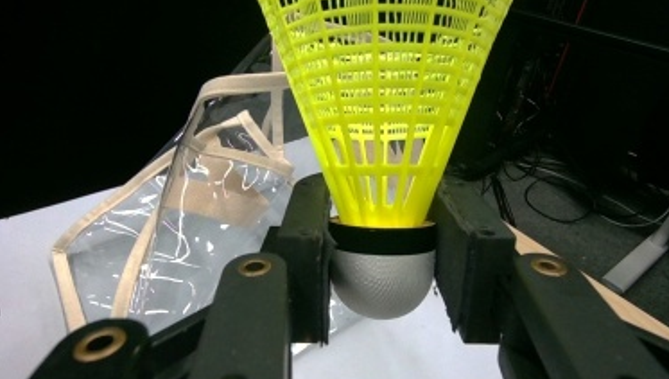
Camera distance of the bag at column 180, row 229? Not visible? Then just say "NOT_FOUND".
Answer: Looks like 30.6cm.
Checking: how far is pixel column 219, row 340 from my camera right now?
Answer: It's about 5.3cm away.
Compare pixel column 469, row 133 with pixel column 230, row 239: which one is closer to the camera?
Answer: Pixel column 230, row 239 is closest.
